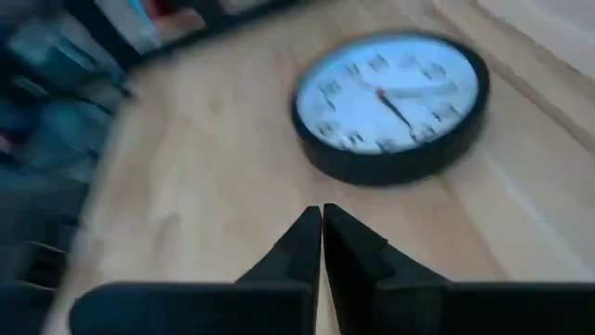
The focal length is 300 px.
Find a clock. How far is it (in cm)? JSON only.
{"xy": [389, 99], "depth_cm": 33.5}
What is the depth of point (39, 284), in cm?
30.8
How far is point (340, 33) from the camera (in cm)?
48.6
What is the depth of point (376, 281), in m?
0.058
